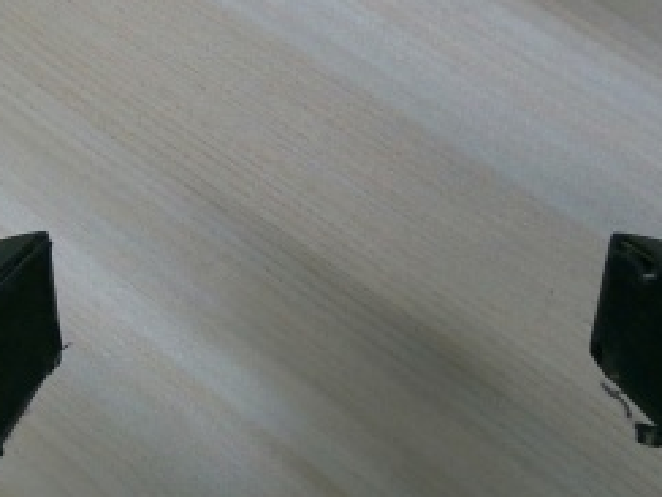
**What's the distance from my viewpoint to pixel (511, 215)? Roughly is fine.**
14 cm

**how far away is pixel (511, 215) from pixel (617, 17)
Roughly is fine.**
5 cm

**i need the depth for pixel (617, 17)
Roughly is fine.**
14 cm

